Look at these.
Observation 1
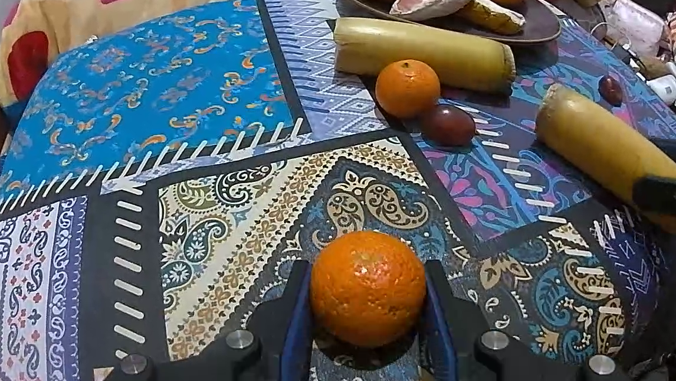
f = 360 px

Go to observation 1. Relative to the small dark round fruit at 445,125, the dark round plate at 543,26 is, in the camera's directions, 11.5 centimetres right, 10.7 centimetres up and 9.7 centimetres forward.
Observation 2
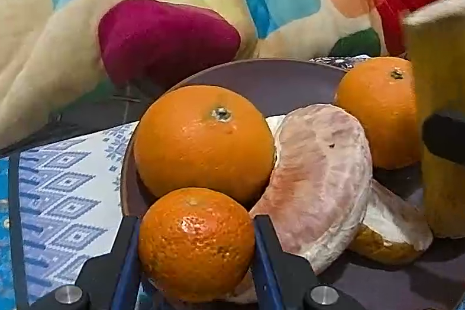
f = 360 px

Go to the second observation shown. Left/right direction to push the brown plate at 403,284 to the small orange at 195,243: left.
